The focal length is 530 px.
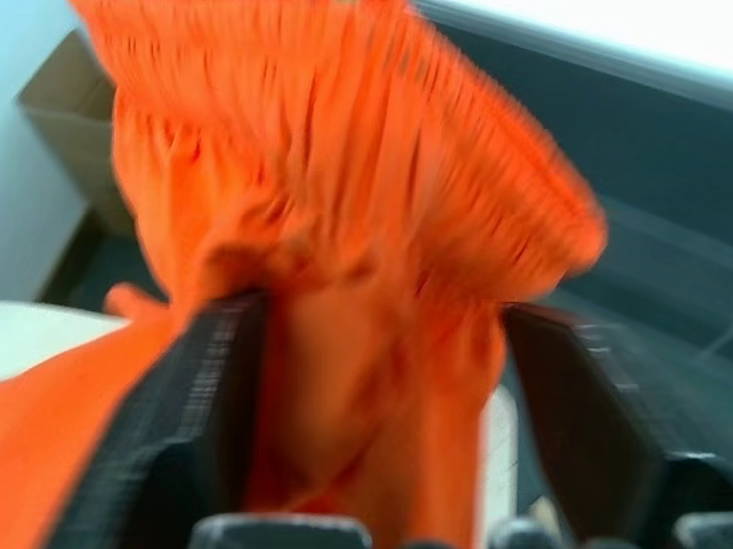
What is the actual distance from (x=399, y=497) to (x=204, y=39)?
0.281ft

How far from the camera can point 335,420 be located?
0.295ft

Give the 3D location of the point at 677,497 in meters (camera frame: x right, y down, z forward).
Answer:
(0.037, 0.026, 0.063)

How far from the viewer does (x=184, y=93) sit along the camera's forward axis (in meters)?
0.091

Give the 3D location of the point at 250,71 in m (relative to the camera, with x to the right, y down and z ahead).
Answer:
(-0.018, -0.031, 0.080)

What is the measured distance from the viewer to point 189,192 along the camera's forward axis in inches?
3.91

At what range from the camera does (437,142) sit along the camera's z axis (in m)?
0.078

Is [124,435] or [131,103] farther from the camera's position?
[131,103]

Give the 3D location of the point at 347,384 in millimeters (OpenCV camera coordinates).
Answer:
(-3, 19, 88)

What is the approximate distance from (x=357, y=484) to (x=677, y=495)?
0.052 metres

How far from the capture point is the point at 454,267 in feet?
0.311

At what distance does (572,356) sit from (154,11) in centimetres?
8.8

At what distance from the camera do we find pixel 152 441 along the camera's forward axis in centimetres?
6.1

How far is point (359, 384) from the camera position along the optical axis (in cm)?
8.8

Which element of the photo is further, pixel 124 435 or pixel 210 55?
pixel 210 55

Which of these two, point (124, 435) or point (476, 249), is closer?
point (124, 435)

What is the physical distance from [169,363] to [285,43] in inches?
1.89

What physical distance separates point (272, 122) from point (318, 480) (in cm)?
6.3

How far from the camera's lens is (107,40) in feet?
0.318

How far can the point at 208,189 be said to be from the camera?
0.316ft
